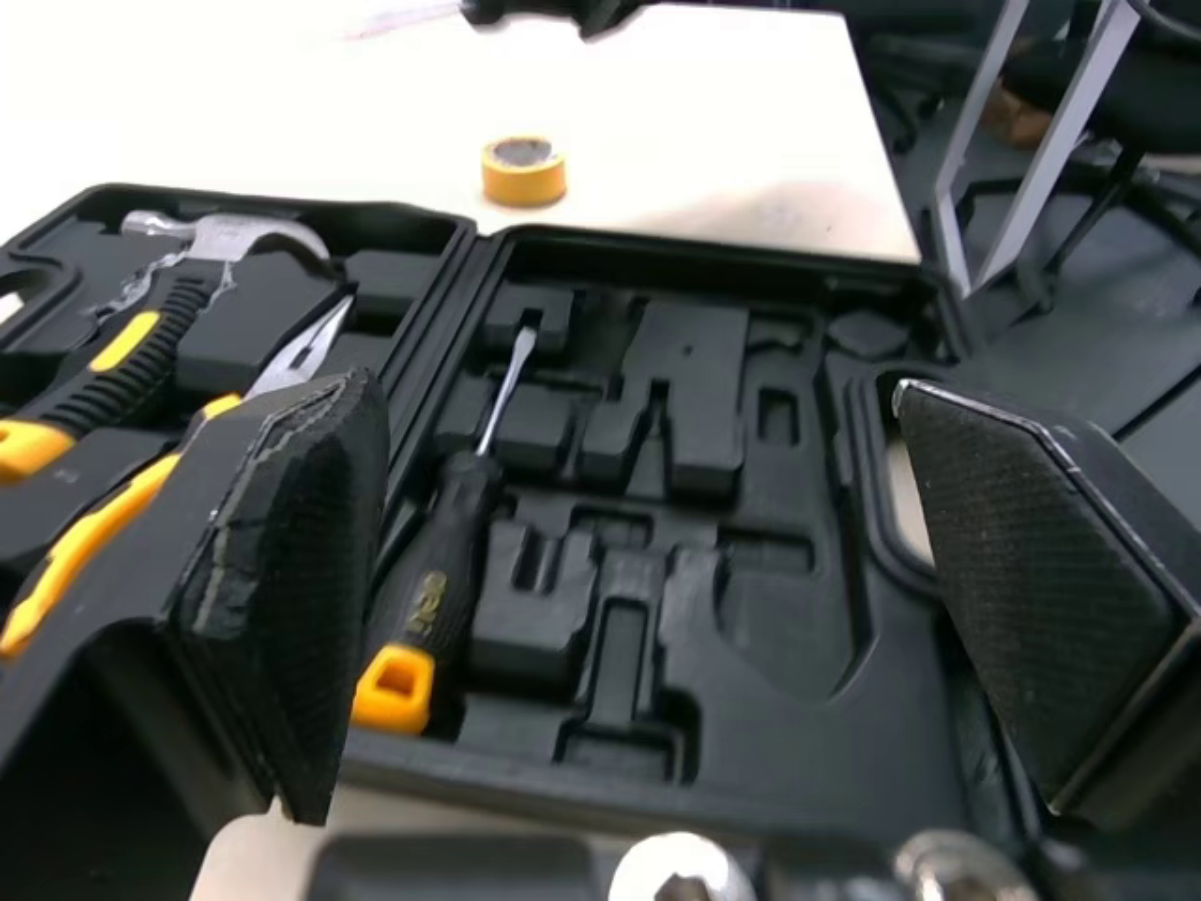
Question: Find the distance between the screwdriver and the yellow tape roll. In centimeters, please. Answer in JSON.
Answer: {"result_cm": 26.9}

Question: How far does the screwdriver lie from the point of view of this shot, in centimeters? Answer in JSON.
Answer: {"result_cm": 19.1}

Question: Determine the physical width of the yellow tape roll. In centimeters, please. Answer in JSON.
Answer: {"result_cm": 4.4}

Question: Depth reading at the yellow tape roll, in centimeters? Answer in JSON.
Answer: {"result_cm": 38.9}

